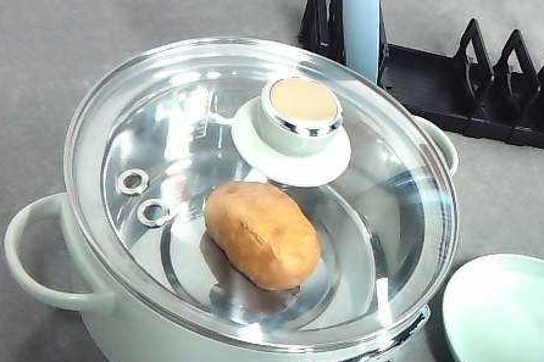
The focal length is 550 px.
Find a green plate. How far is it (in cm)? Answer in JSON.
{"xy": [529, 324], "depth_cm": 52.3}
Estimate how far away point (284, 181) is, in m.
0.31
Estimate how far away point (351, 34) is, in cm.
50.5
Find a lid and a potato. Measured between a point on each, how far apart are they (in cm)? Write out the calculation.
Lid: at (150, 148), depth ≈ 38.3 cm
Potato: at (259, 226), depth ≈ 37.0 cm
Gap across the image ≈ 9.4 cm
Depth gap = 38.3 - 37.0 = 1.3 cm
Straight-line distance = √(gap across the image² + depth gap²) = √(9.4² + 1.3²) = 9.5 cm
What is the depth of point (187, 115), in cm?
39.7
